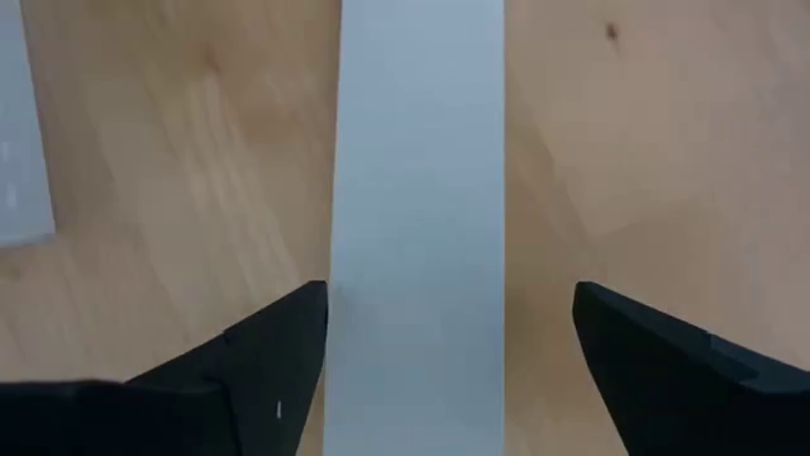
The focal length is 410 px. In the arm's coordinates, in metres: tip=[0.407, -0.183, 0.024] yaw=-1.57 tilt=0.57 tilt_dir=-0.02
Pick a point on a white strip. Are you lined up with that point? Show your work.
White strip: at (414, 346)
Spot straight below the gripper: (441, 302)
Offset right in the picture ≈ -0.009 m
Offset up in the picture ≈ -0.013 m
Picture right, in the arm's axes = (cos(yaw), sin(yaw)) = (cos(-1.57), sin(-1.57)) = (0.001, -1.000)
Picture up, in the arm's axes = (-sin(yaw), cos(yaw)) = (1.000, 0.001)
Move = offset right × picture right + offset up × picture up = -0.009 × (0.001, -1.000) + (-0.013) × (1.000, 0.001) = (-0.013, 0.009) m
Target = tip + move = (0.407, -0.183) + (-0.013, 0.009) = (0.394, -0.174) m
Length of the move = √((-0.013)² + 0.009²) = 0.016 m
Lined up (within 0.02 m)? 0.016 < 0.02, so yes
